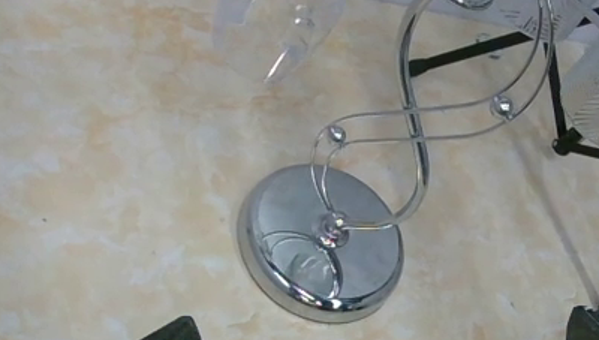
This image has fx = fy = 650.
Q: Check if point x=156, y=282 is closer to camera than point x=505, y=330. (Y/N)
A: Y
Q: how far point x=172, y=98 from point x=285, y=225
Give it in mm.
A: 161 mm
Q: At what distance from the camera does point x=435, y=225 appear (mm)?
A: 623 mm
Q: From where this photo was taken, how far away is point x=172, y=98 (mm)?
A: 603 mm
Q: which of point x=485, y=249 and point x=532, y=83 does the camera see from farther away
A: point x=532, y=83
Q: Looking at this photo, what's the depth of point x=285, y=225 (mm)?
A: 535 mm
